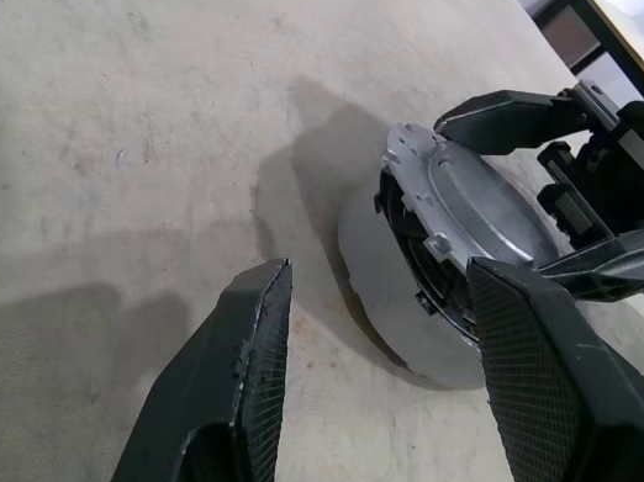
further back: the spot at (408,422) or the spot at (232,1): The spot at (232,1).
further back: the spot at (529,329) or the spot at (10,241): The spot at (10,241).
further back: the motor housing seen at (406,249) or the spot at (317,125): The spot at (317,125).
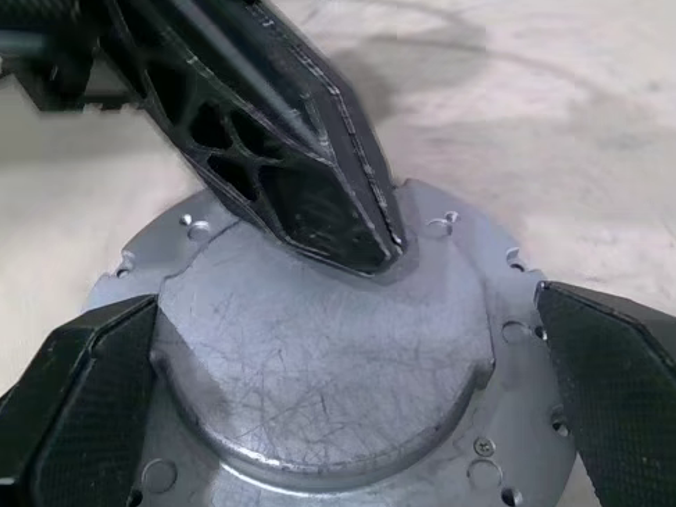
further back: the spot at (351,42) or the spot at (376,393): The spot at (351,42).
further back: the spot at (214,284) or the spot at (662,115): The spot at (662,115).
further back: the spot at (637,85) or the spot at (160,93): The spot at (637,85).
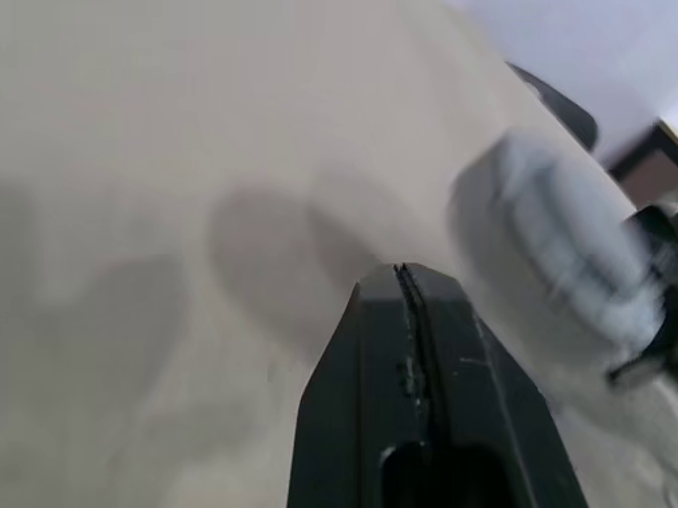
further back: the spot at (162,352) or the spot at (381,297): The spot at (162,352).
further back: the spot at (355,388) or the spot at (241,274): The spot at (241,274).
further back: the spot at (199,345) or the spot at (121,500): The spot at (199,345).
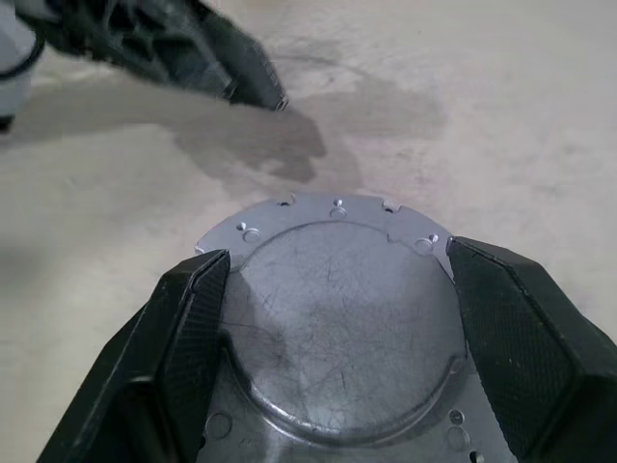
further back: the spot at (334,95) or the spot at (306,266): The spot at (334,95).
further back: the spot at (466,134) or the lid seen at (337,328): The spot at (466,134).
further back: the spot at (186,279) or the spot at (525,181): The spot at (525,181).
